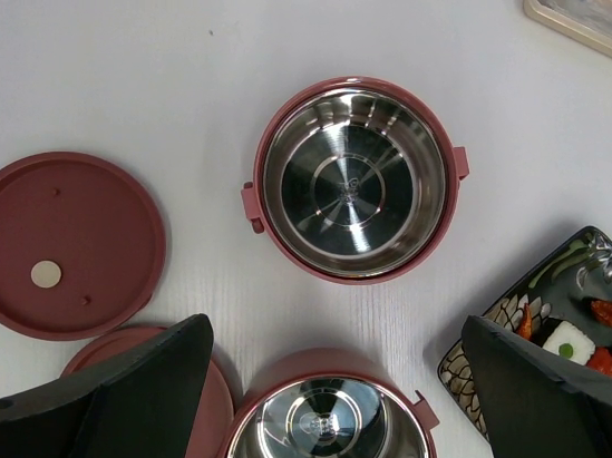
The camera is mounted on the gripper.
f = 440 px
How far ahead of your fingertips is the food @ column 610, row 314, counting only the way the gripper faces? approximately 131 mm
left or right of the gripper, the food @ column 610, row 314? right
